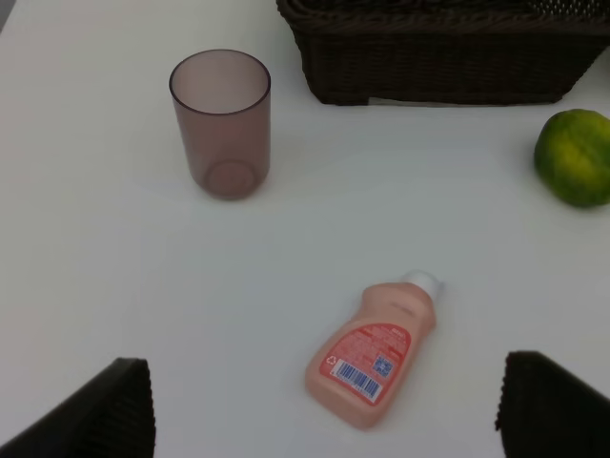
Measured from the camera, the pink bottle @ (x=373, y=353) is 36.2 cm away.
The spot at (x=311, y=432) has a depth from the camera of 36.3 cm.
From the look of it, the spot at (x=223, y=321) is 40.4 cm from the camera.
The spot at (x=58, y=223) has a depth from the camera of 44.3 cm.
In the depth comparison of the spot at (x=21, y=284) and the spot at (x=543, y=140), the closer one is the spot at (x=21, y=284).
